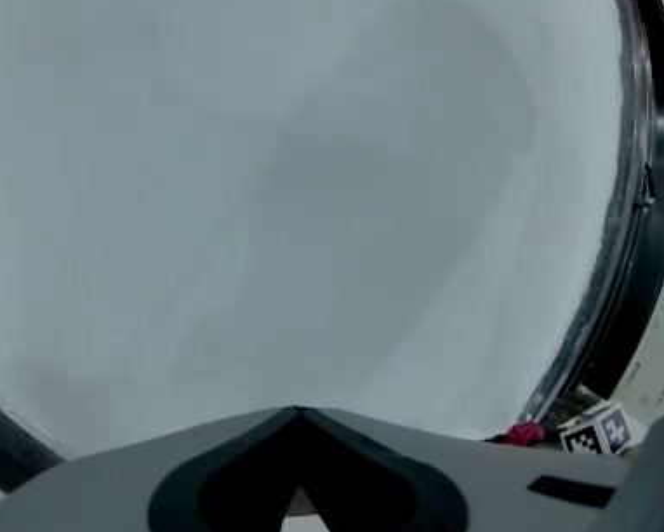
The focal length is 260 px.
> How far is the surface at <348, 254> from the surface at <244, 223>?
They're about 3.1 in apart.
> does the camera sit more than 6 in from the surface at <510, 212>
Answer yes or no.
yes
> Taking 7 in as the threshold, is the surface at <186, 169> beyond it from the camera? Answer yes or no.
no
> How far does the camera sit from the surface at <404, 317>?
Around 9.2 in.
